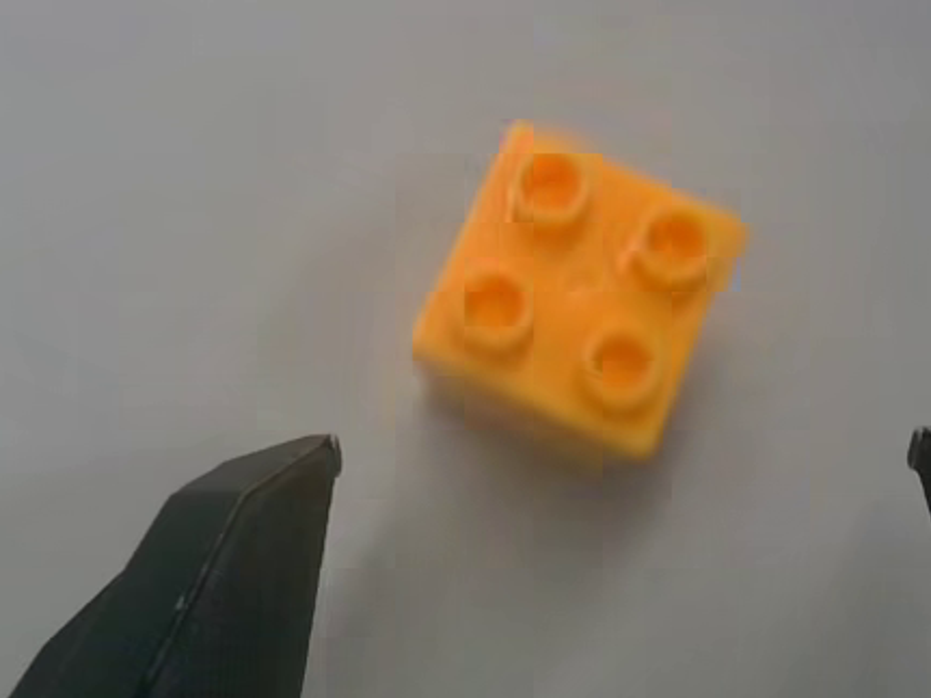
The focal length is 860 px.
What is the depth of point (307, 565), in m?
0.089
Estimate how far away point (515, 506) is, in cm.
12.6
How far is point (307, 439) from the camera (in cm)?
9.7
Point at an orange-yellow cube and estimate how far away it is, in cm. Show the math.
Position in the image: (564, 310)
Edge pixels: (522, 416), (630, 168)
Apparent span = √((630 − 522)² + (416 − 168)²) = 270 px
True span ≈ 3.5 cm
Depth = focal length × true span ÷ apparent span = 860 × 3.5 ÷ 270 = 11.1 cm
